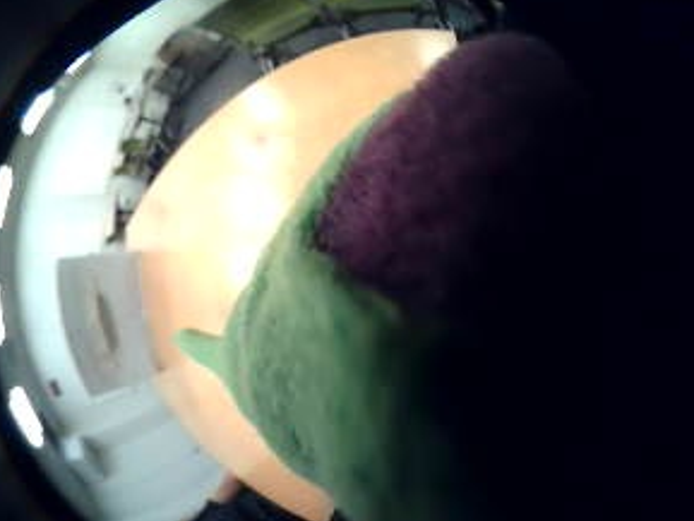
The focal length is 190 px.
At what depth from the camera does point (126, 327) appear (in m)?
0.14

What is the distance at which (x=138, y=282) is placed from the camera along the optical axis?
16.9 centimetres

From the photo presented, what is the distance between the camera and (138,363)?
14.6 cm

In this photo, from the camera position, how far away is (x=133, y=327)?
15.1cm

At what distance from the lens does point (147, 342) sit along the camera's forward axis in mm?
172

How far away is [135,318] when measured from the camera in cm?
15.8

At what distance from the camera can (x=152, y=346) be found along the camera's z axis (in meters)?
0.18
